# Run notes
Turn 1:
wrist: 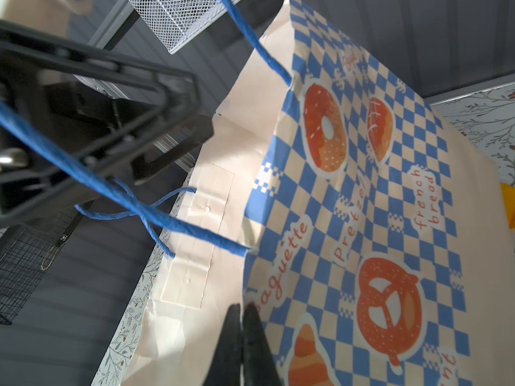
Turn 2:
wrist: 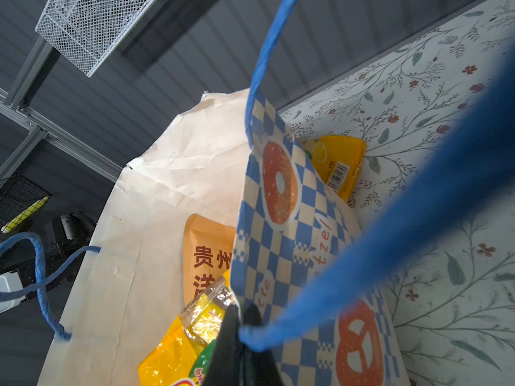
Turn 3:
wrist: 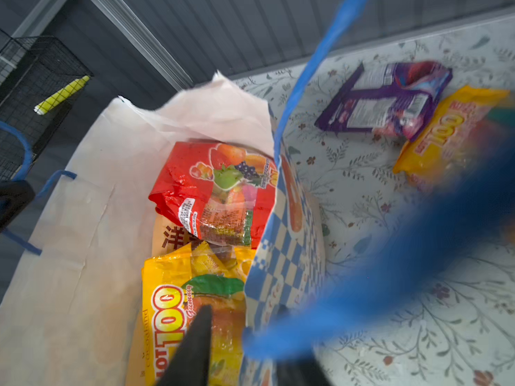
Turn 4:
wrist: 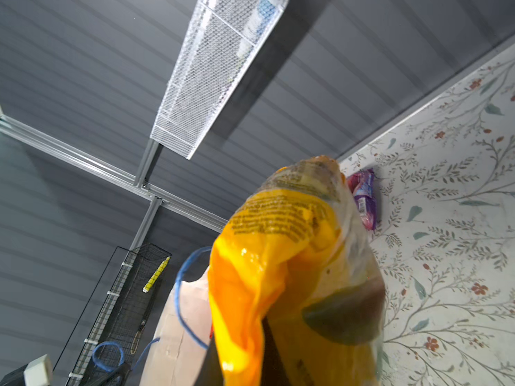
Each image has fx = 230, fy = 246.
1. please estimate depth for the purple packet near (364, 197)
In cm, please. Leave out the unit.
46.2
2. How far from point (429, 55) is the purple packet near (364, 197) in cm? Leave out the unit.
28.1
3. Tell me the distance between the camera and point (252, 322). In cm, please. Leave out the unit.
6.7
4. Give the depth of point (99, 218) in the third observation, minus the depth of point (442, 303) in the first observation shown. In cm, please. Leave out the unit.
8.5
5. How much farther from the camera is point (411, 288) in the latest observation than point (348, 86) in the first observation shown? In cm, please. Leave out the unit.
22.8
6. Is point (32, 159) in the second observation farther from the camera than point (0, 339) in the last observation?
Yes
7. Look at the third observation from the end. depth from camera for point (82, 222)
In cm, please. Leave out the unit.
48.2
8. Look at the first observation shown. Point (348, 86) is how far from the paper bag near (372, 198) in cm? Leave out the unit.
7.1
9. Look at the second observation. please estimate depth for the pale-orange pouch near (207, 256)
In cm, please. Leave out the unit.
31.9
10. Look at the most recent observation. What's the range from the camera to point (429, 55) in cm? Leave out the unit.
45.7
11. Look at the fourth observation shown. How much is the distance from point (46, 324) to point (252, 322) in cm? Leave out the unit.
87.2
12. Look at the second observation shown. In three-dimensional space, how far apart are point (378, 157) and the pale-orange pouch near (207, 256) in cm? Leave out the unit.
31.0
